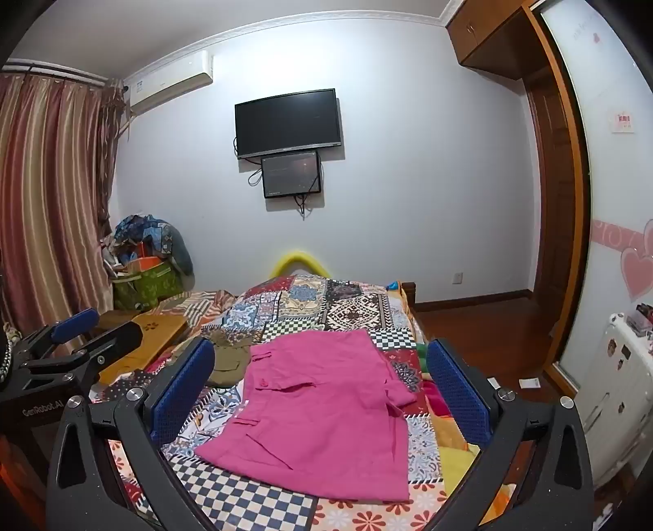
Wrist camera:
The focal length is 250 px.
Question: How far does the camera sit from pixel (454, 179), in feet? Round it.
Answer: 5

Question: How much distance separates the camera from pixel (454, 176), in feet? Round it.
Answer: 5

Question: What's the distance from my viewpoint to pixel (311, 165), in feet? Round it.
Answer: 5

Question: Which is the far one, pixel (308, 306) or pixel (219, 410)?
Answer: pixel (308, 306)

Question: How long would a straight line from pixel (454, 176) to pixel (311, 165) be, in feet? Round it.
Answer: 3

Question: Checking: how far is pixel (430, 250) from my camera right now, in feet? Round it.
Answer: 6

